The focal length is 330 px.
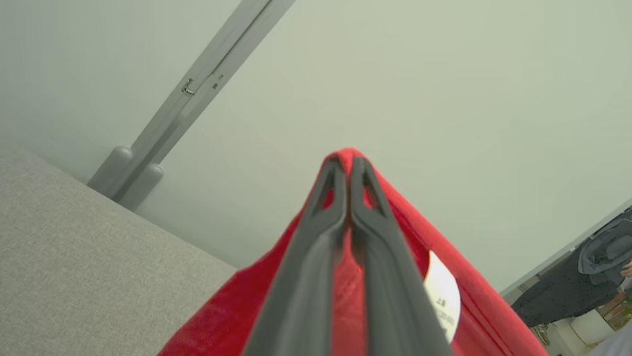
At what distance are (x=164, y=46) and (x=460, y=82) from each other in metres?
0.546

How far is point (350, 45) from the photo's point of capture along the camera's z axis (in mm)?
577

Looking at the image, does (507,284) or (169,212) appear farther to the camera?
(507,284)

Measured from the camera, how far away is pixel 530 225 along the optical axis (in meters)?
0.773

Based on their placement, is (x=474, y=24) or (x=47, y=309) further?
(x=474, y=24)

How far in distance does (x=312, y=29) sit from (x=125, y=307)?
0.484 m

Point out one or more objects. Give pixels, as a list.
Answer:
- garment (494, 332)

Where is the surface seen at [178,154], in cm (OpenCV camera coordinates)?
(-28.1, -4.9, 69.5)

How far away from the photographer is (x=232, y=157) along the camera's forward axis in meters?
0.700

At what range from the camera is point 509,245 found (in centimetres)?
81.1

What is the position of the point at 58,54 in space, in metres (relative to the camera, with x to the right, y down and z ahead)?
(-0.442, -0.211, 0.562)

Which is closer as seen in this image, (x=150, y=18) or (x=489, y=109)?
(x=150, y=18)

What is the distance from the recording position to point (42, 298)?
30.1 centimetres

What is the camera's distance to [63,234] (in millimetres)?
353

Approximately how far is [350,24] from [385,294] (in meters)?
0.575

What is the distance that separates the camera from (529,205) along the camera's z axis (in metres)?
0.745

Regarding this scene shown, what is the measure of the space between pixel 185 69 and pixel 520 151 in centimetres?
69.3

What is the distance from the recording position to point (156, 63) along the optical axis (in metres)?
0.580
